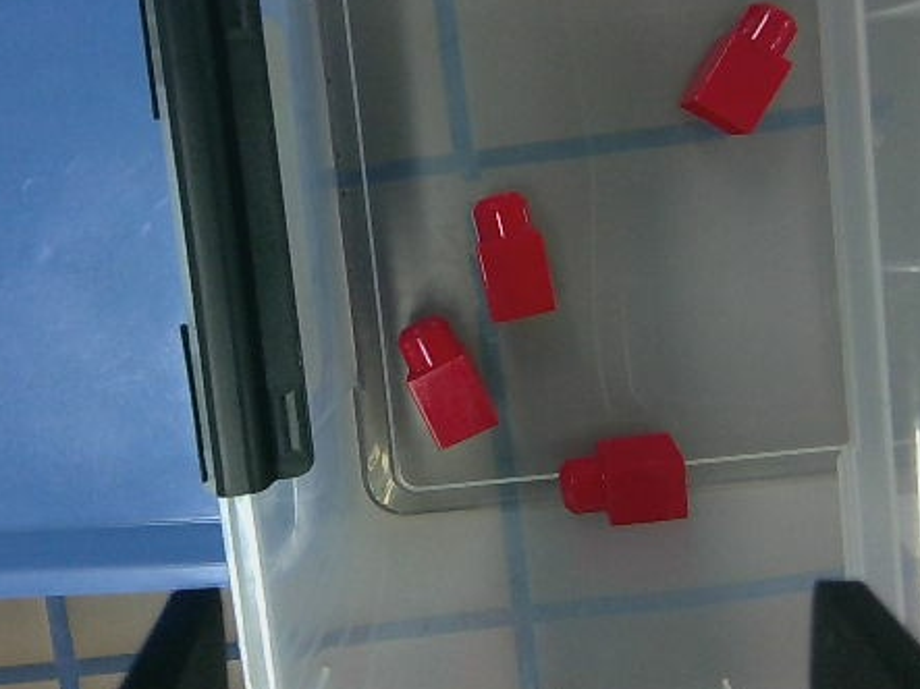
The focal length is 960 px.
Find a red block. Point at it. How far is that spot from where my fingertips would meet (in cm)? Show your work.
Where the fingertips would meet: at (512, 604), depth ≈ 16.0 cm
Red block: at (738, 79), depth ≈ 42.8 cm
Ahead = object depth − fingertip depth = 42.8 − 16.0 = 26.8 cm
Right of the fingertips ≈ 12.1 cm
Down from the fingertips ≈ -13.7 cm
Distance = √(ahead² + right² + down²) = √(26.8² + 12.1² + (-13.7)²) = 32.4 cm
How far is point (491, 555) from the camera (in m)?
0.488
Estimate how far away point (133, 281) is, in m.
0.476
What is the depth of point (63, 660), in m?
0.497
